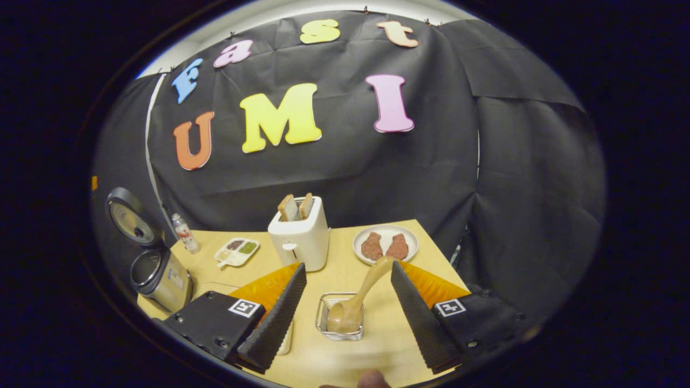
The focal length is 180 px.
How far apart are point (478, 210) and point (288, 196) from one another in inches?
36.42

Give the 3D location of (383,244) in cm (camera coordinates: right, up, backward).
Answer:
(11.6, -17.1, -52.5)

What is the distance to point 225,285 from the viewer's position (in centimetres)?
36.4

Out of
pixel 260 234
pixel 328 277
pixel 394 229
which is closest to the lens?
pixel 328 277

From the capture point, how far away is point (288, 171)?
2.265 feet

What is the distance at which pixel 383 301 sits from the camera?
0.324 meters

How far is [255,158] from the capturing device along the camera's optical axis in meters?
0.662

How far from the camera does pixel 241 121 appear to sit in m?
0.602

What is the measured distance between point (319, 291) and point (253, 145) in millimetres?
681

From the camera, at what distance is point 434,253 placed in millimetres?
453

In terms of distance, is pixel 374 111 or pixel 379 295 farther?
pixel 374 111

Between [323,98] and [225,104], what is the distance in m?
0.485

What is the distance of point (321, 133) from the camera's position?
65.6 cm

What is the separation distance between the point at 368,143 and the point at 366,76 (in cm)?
36.2

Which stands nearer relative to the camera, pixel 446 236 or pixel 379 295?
pixel 379 295

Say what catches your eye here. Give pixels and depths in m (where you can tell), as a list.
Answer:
- plate [385,243]: 0.532 m
- rice cooker [157,272]
- small clear square container [340,318]
- toaster [299,235]: 0.394 m
- wooden spoon [359,299]
- divided dish [236,252]: 0.514 m

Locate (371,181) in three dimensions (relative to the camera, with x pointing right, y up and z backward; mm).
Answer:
(106, 77, -723)

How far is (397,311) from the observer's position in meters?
0.287
